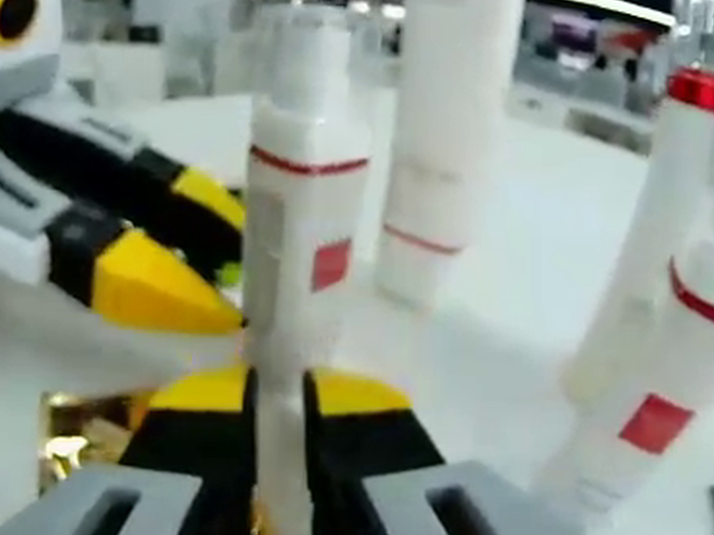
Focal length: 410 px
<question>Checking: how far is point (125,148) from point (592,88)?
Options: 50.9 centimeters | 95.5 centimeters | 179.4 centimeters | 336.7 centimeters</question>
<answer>336.7 centimeters</answer>
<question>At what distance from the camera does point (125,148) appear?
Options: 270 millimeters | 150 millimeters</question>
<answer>150 millimeters</answer>
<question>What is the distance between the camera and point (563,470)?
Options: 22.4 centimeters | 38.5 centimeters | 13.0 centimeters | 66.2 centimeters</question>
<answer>13.0 centimeters</answer>
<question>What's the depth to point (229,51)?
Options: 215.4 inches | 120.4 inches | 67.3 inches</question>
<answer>120.4 inches</answer>
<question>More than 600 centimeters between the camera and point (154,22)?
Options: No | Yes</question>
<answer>No</answer>
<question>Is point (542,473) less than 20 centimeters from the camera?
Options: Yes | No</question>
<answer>Yes</answer>
